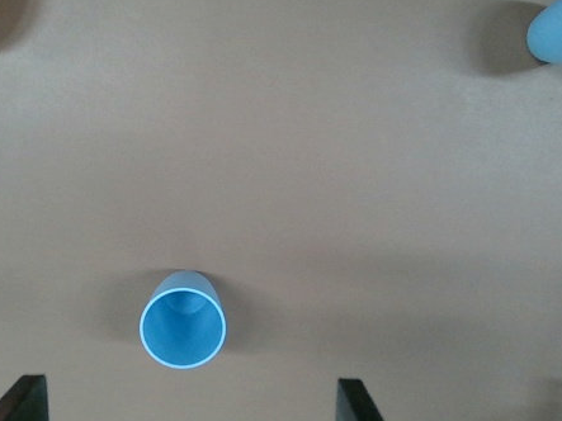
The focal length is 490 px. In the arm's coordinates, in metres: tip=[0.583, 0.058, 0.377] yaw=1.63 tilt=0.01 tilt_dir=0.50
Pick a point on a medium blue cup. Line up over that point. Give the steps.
Medium blue cup: pixel (182, 329)
Spot straight below the gripper: (214, 223)
Offset right in the picture ~ -0.035 m
Offset up in the picture ~ -0.107 m
Picture right, in the arm's axes = (cos(yaw), sin(yaw)) = (cos(1.63), sin(1.63)) = (-0.059, 0.998)
Picture up, in the arm's axes = (-sin(yaw), cos(yaw)) = (-0.998, -0.059)
Move = offset right * picture right + offset up * picture up = -0.035 * (-0.059, 0.998) + (-0.107) * (-0.998, -0.059) = (0.109, -0.029) m
Target = tip + move = (0.583, 0.058) + (0.109, -0.029) = (0.692, 0.029) m
Length of the move = sqrt(0.109**2 + (-0.029)**2) = 0.113 m
Lined up before the move (within 0.02 m)? 0.113 >= 0.02, so no
